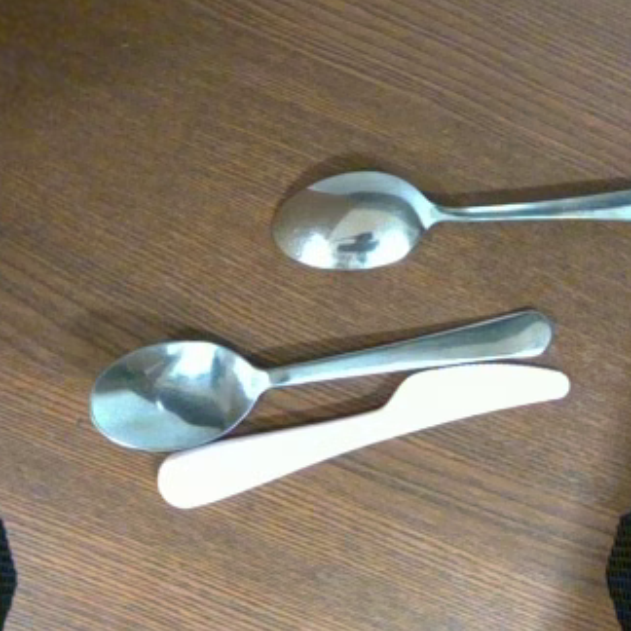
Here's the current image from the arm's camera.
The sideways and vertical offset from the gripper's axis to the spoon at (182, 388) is 2.0 inches to the left and 2.2 inches down.
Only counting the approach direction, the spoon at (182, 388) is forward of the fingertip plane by 5.4 inches.
